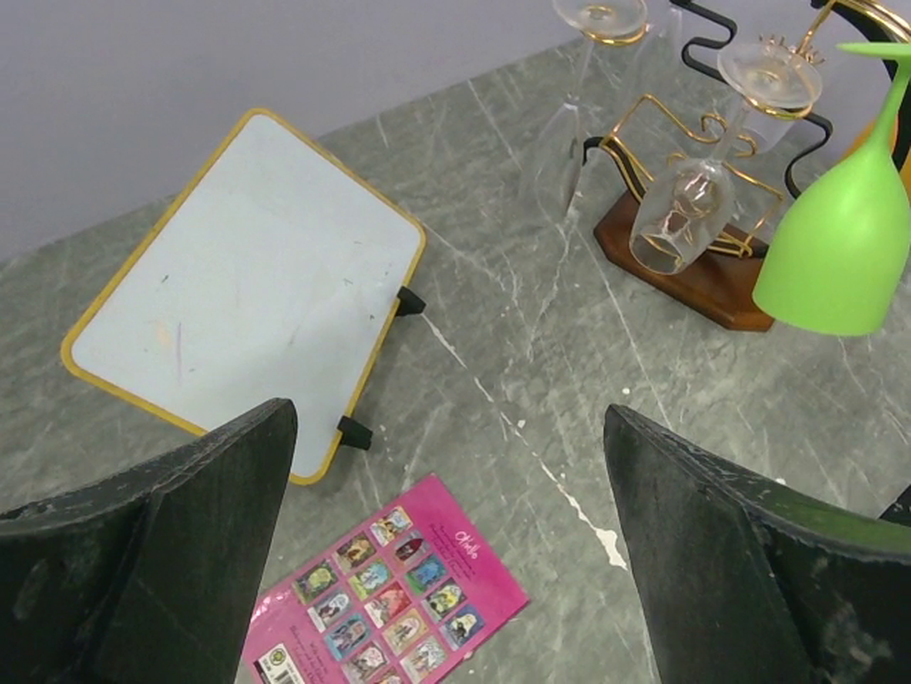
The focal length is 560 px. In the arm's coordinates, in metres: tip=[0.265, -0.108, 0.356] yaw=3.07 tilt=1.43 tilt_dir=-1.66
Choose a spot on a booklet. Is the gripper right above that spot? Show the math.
Booklet: at (409, 592)
Going straight down, the gripper lands at: (435, 596)
Offset right in the image ~ -0.021 m
Offset up in the image ~ 0.003 m
Image right, in the arm's axes = (cos(yaw), sin(yaw)) = (cos(3.07), sin(3.07)) = (-0.997, 0.072)
Image up, in the arm's axes = (-sin(yaw), cos(yaw)) = (-0.072, -0.997)
Move = offset right * image right + offset up * image up = -0.021 * (-0.997, 0.072) + 0.003 * (-0.072, -0.997) = (0.021, -0.005) m
Target = tip + move = (0.265, -0.108) + (0.021, -0.005) = (0.286, -0.113) m
Length of the move = sqrt(0.021**2 + (-0.005)**2) = 0.022 m
Lined up (within 0.02 m)? 0.022 >= 0.02, so no
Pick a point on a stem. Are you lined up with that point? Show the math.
Stem: at (880, 134)
Going straight down, the gripper lands at: (435, 596)
Offset right in the image ~ 0.259 m
Offset up in the image ~ 0.223 m
Image right, in the arm's axes = (cos(yaw), sin(yaw)) = (cos(3.07), sin(3.07)) = (-0.997, 0.072)
Image up, in the arm's axes = (-sin(yaw), cos(yaw)) = (-0.072, -0.997)
Move = offset right * image right + offset up * image up = 0.259 * (-0.997, 0.072) + 0.223 * (-0.072, -0.997) = (-0.274, -0.204) m
Target = tip + move = (0.265, -0.108) + (-0.274, -0.204) = (-0.009, -0.312) m
Length of the move = sqrt((-0.274)**2 + (-0.204)**2) = 0.342 m
Lined up (within 0.02 m)? 0.342 >= 0.02, so no
